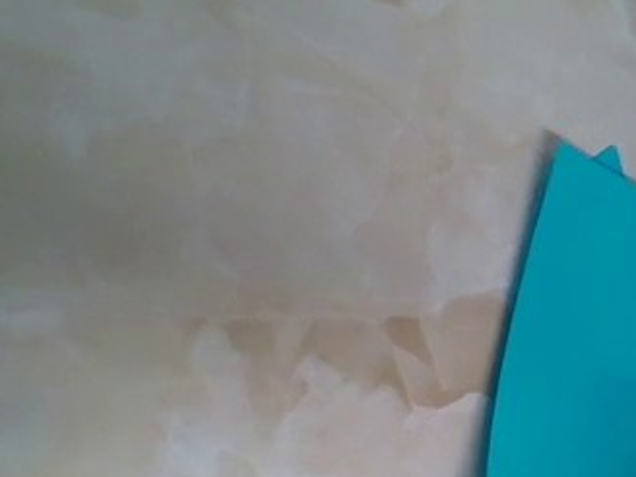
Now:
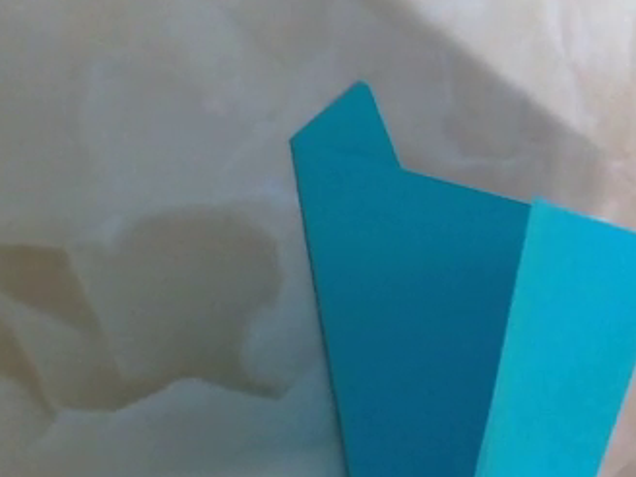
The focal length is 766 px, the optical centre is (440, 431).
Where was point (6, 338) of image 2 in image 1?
[393, 365]
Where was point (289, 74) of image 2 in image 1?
[523, 217]
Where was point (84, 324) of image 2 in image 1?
[426, 359]
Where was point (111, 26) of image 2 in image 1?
[440, 204]
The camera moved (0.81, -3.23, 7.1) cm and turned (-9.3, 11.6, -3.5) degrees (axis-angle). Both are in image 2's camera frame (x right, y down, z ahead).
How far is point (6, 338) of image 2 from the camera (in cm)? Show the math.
Match in image 1: (393, 365)
Lens distortion: small
Corrected for the turn = (393, 365) rotated by (9.3, -11.6, 3.5) degrees = (238, 224)
Shift in x = 238 - 6 = 232 px
Pixels from centre = 238 - 440 = -202 px
Depth = (focal length · move right - pixels from centre · move ahead) / shift = (766 · 0.81 - (-202) · 7.1) / 232 = (620.46 - (-1434.2)) / 232 = 2054.66 / 232 = 8.9 cm
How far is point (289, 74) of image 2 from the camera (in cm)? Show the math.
Match in image 1: (523, 217)
Lens distortion: small
Corrected for the turn = (523, 217) rotated by (9.3, -11.6, 3.5) degrees = (385, 77)
Shift in x = 385 - 289 = 96 px
Pixels from centre = 385 - 440 = -55 px
Depth = (focal length · move right - pixels from centre · move ahead) / shift = (766 · 0.81 - (-55) · 7.1) / 96 = (620.46 - (-390.5)) / 96 = 1010.96 / 96 = 10.5 cm
